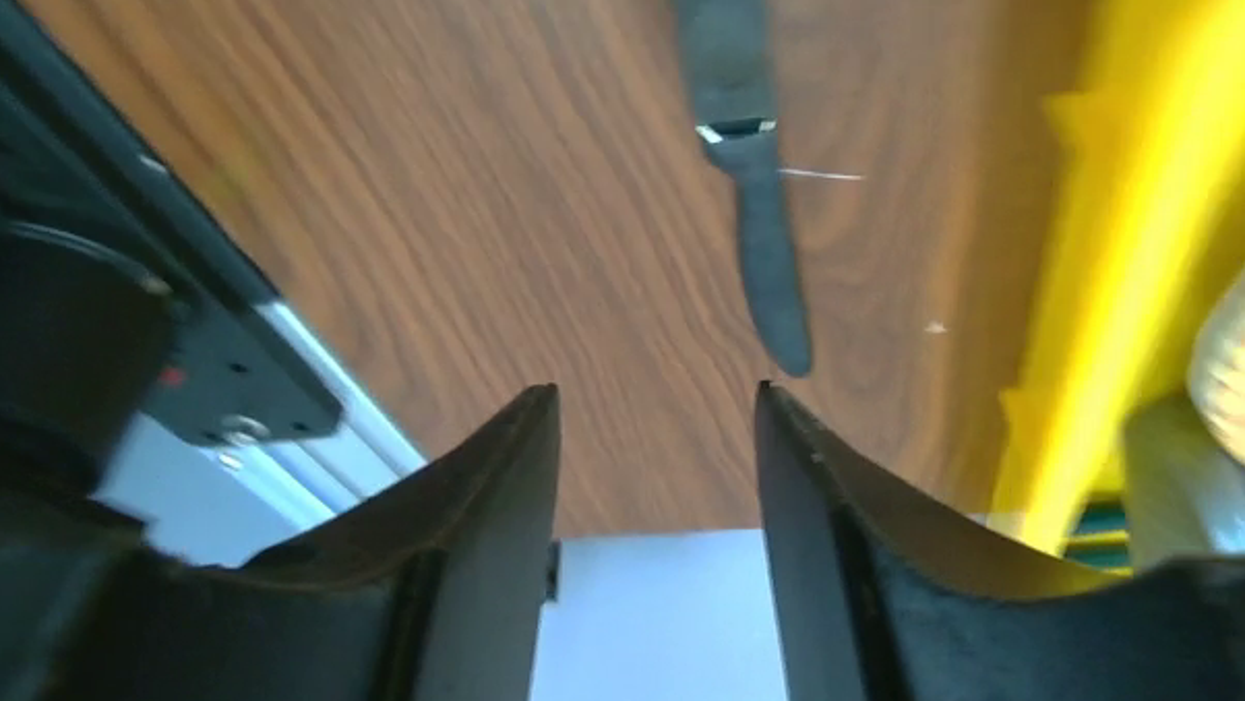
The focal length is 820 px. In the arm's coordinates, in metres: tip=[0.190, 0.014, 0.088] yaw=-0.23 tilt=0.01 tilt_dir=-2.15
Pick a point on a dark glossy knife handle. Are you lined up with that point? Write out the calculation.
Dark glossy knife handle: pixel (749, 158)
Spot straight below the gripper: (658, 98)
Offset right in the image ≈ 0.023 m
Offset up in the image ≈ -0.016 m
Image right, in the arm's axes = (cos(yaw), sin(yaw)) = (cos(-0.23), sin(-0.23)) = (0.974, -0.228)
Image up, in the arm's axes = (-sin(yaw), cos(yaw)) = (0.228, 0.974)
Move = offset right × image right + offset up × image up = 0.023 × (0.974, -0.228) + (-0.016) × (0.228, 0.974) = (0.019, -0.021) m
Goal = tip + move = (0.190, 0.014) + (0.019, -0.021) = (0.209, -0.007) m
Length of the move = √(0.019² + (-0.021)²) = 0.028 m
Lined up (within 0.02 m)? 0.028 ≥ 0.02, so no
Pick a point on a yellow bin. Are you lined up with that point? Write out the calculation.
Yellow bin: pixel (1186, 125)
Spot straight below the gripper: (658, 98)
Offset right in the image ≈ 0.084 m
Offset up in the image ≈ 0.046 m (measured parallel to the ground, though from here the point appears below the landing spot)
Image right, in the arm's axes = (cos(yaw), sin(yaw)) = (cos(-0.23), sin(-0.23)) = (0.974, -0.228)
Image up, in the arm's axes = (-sin(yaw), cos(yaw)) = (0.228, 0.974)
Move = offset right × image right + offset up × image up = 0.084 × (0.974, -0.228) + 0.046 × (0.228, 0.974) = (0.092, 0.026) m
Goal = tip + move = (0.190, 0.014) + (0.092, 0.026) = (0.282, 0.040) m
Length of the move = √(0.092² + 0.026²) = 0.096 m
Lined up (within 0.02 m)? 0.096 ≥ 0.02, so no
